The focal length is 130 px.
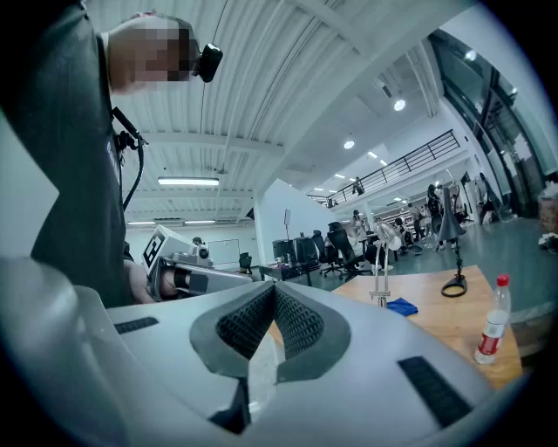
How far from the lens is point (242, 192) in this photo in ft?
11.912

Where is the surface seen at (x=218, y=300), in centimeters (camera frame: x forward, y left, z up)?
(7.1, 3.7, -5.0)

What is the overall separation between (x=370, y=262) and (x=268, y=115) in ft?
10.389

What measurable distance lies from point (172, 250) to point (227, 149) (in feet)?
6.683

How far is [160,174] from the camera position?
2.090 m

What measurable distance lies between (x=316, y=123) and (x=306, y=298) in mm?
2030

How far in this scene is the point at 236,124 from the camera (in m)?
1.563

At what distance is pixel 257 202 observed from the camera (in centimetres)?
343.9

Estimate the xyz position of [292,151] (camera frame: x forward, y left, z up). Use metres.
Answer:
(2.045, -0.249, 1.151)

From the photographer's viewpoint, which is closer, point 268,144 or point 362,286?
point 362,286

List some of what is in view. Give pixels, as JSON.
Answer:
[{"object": "silver lamp", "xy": [380, 262]}]

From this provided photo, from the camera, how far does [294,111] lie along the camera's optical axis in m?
1.493

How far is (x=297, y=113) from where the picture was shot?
152.2cm

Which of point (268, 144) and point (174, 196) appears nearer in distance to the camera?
point (268, 144)

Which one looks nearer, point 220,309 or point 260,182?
point 220,309

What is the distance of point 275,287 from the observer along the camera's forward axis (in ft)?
0.322

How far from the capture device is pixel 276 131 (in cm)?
182.1

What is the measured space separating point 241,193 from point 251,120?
2.252 m
